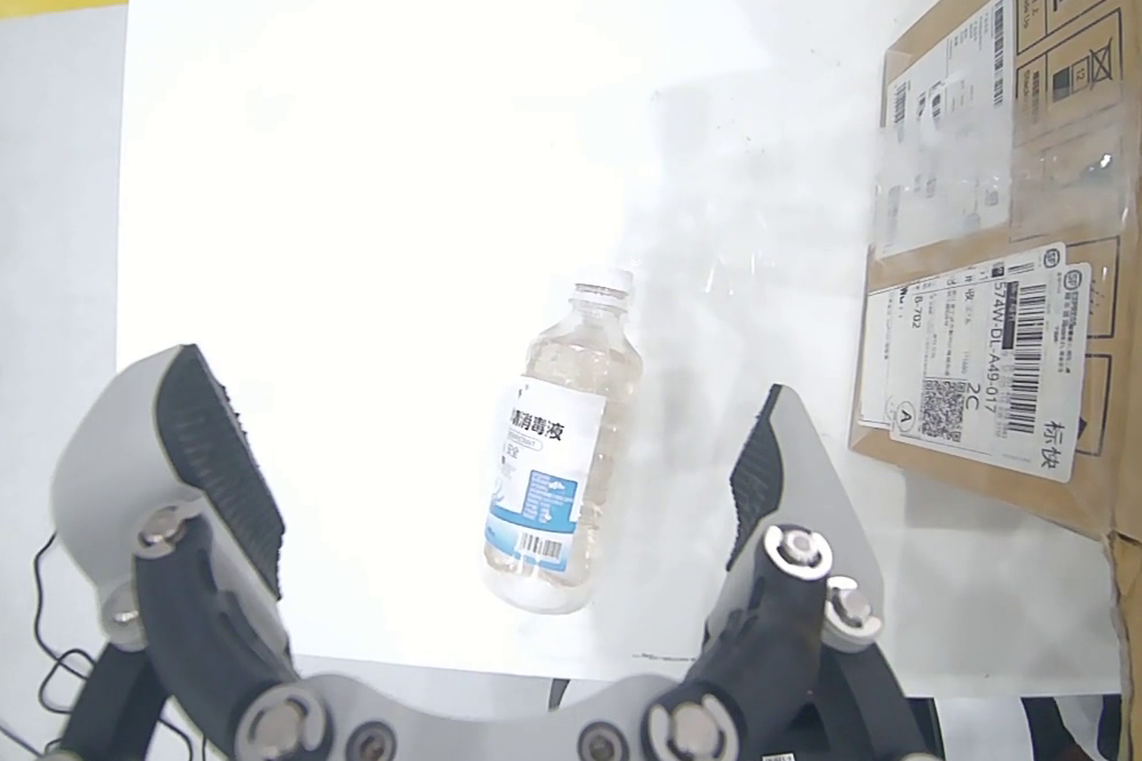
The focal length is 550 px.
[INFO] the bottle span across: 5.9 cm
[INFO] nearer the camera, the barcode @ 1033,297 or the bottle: the barcode
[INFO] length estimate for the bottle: 18.1 cm
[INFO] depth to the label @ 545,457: 26.8 cm
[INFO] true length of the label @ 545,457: 9.0 cm
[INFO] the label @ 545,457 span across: 4.5 cm
